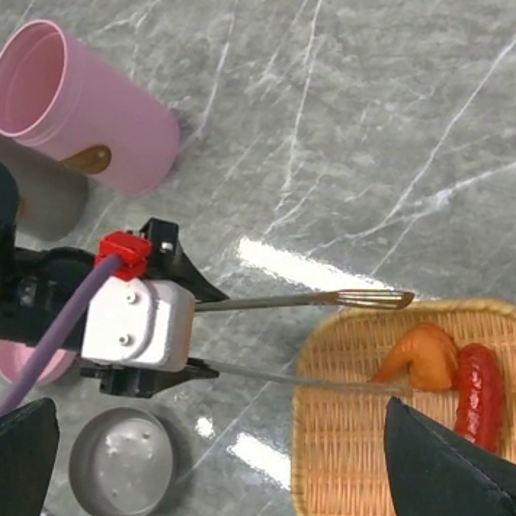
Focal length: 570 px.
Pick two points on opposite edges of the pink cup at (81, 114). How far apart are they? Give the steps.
Physical size ≈ 10.0 cm
Endpoints: (52, 156), (115, 68)
Apparent size = √((115 − 52)² + (156 − 68)²) = 108 px
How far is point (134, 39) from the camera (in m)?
0.658
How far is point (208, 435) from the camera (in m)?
0.534
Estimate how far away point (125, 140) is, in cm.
54.2
